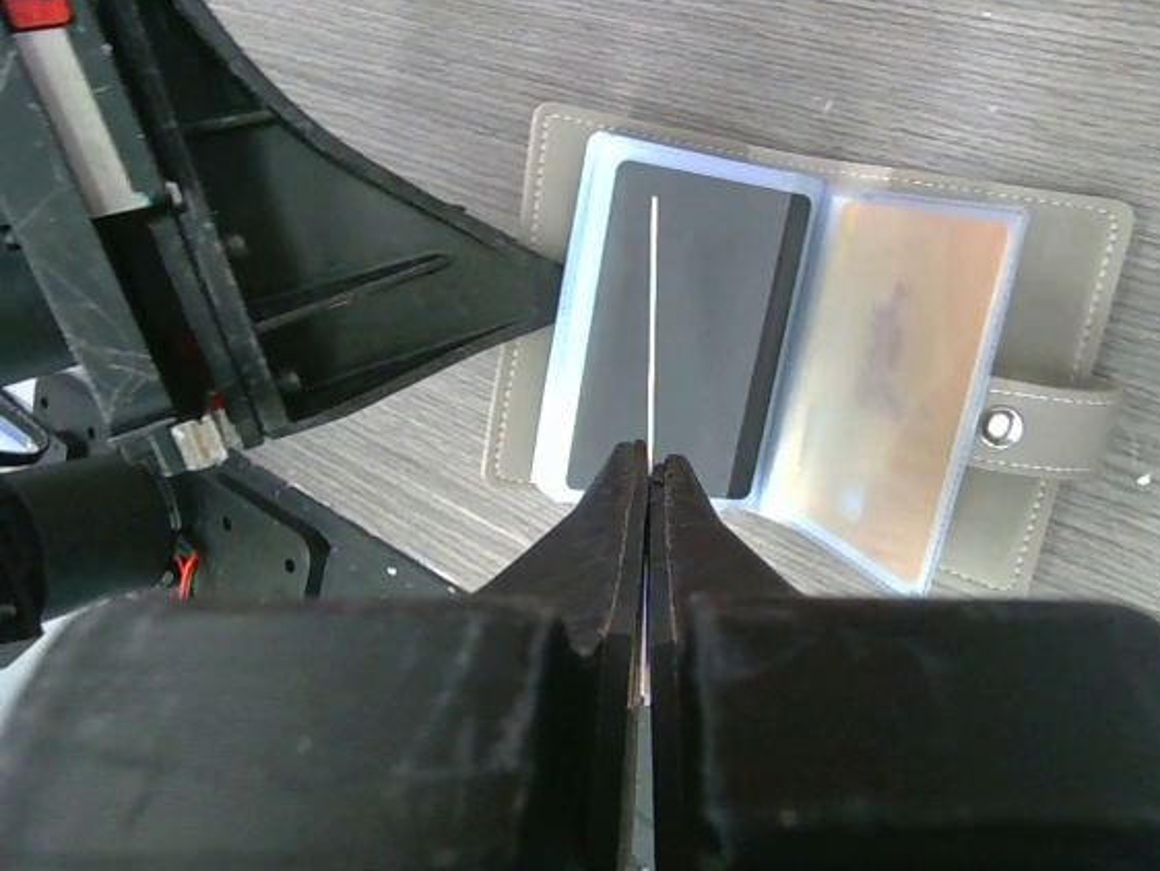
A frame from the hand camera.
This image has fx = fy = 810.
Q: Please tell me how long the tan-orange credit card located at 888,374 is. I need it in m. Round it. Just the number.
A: 0.09
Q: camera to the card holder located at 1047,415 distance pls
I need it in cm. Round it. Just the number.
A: 19
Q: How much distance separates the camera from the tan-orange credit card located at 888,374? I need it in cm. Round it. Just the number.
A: 19
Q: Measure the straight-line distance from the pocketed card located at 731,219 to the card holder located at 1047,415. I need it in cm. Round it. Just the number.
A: 9
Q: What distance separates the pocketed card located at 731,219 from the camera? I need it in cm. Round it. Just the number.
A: 20
